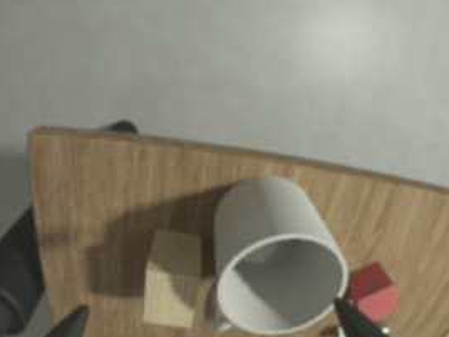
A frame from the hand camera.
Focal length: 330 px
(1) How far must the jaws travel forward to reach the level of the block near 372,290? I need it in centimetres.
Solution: 10.8 cm
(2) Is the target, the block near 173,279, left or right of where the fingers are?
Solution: Left
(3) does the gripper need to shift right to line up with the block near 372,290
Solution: Yes
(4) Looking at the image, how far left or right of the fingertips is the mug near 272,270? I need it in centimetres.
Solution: Right: 5.5 cm
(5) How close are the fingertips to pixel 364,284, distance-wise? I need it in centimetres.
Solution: 20.9 cm
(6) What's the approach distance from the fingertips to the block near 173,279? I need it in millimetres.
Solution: 81 mm
